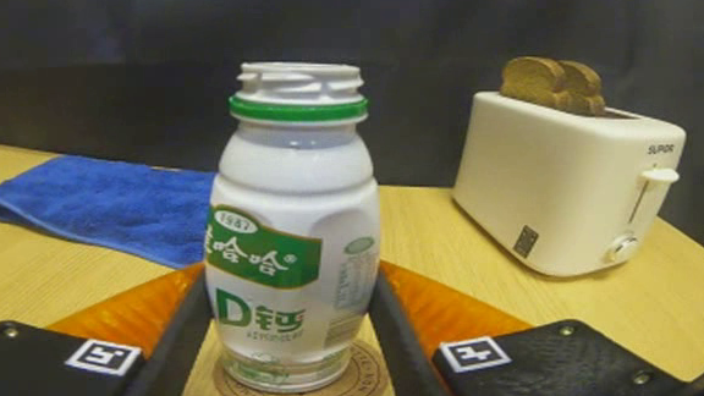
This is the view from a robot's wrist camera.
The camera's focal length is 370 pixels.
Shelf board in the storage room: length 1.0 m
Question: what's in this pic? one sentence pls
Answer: A gripper's fingers are around an open white bottle with a green label, with a blue towel and a white toaster on the table behind it.

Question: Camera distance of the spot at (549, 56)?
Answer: 374 mm.

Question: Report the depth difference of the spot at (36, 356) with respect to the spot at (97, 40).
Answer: -282 mm.

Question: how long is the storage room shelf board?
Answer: The storage room shelf board is 1.0 m long.

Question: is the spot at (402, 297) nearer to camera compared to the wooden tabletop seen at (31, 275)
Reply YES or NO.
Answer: YES.

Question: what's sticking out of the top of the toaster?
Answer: slices of brown bread

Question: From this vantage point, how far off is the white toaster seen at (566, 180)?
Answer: 232 mm.

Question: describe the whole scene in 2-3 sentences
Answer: An uncapped white plastic bottle with a green label stands between the orange and black fingers of a gripper. Behind it on a light wooden table are a blue towel on the left and a white toaster with slices of brown bread on the right. The background is dark.

